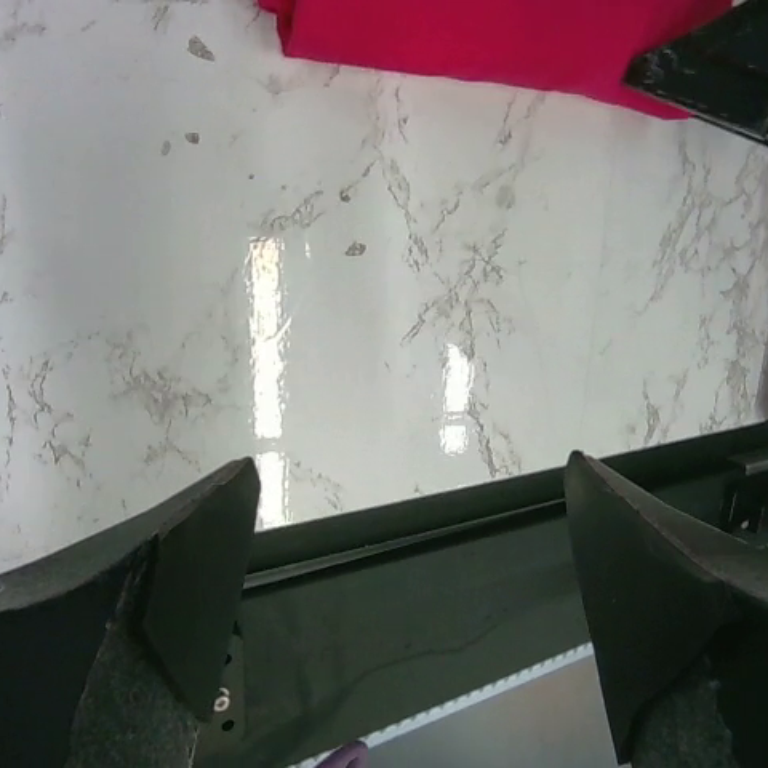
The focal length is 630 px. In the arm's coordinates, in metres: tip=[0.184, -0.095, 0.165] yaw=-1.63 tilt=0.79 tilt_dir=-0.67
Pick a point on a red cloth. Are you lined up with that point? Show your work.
Red cloth: pixel (572, 47)
Where the gripper would land if lowered straight down: (234, 349)
Offset right in the picture ≈ 0.158 m
Offset up in the picture ≈ 0.136 m
Picture right, in the arm's axes = (cos(yaw), sin(yaw)) = (cos(-1.63), sin(-1.63)) = (-0.059, -0.998)
Picture up, in the arm's axes = (-sin(yaw), cos(yaw)) = (0.998, -0.059)
Move = offset right * picture right + offset up * picture up = 0.158 * (-0.059, -0.998) + 0.136 * (0.998, -0.059) = (0.126, -0.166) m
New position = tip + move = (0.184, -0.095) + (0.126, -0.166) = (0.310, -0.261) m
Length of the move = sqrt(0.126^2 + (-0.166)^2) = 0.208 m
Lined up (within 0.02 m)? 0.208 >= 0.02, so no
